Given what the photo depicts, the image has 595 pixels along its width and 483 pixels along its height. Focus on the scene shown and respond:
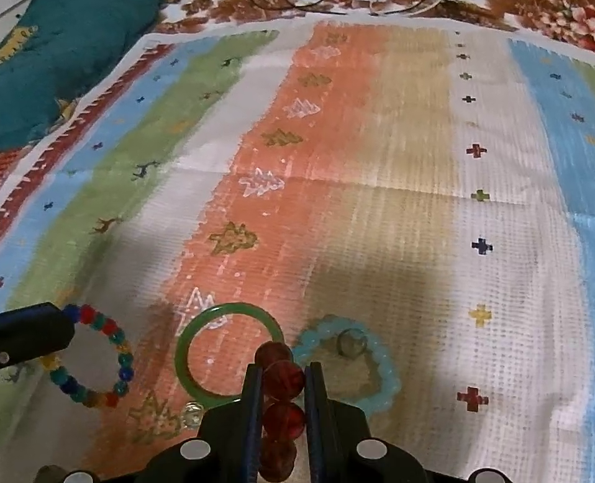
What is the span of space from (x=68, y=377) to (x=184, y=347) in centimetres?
10.2

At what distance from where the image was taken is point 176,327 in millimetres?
258

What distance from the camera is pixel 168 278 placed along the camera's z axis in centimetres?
28.9

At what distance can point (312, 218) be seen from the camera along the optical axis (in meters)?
0.306

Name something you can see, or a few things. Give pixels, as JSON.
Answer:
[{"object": "pale blue bead bracelet", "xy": [353, 372]}, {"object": "clear bead", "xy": [192, 412]}, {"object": "multicolour bead bracelet", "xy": [99, 359]}, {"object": "green bangle", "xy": [229, 356]}]

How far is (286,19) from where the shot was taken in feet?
2.094

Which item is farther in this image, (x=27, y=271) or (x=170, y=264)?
(x=27, y=271)

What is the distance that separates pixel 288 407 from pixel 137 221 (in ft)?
0.922

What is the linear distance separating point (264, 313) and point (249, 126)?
238mm

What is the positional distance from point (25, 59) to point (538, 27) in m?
1.014

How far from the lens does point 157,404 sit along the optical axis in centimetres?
22.2

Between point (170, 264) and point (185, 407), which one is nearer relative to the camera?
point (185, 407)

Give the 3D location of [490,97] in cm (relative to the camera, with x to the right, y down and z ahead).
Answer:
(22.9, -17.8, 39.2)

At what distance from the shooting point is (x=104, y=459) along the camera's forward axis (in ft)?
0.652

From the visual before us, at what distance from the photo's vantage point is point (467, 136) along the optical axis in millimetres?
348

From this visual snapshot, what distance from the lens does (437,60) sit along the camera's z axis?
1.514ft

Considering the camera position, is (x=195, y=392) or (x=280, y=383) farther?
(x=195, y=392)

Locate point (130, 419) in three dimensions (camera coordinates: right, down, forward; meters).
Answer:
(-0.112, 0.116, 0.216)
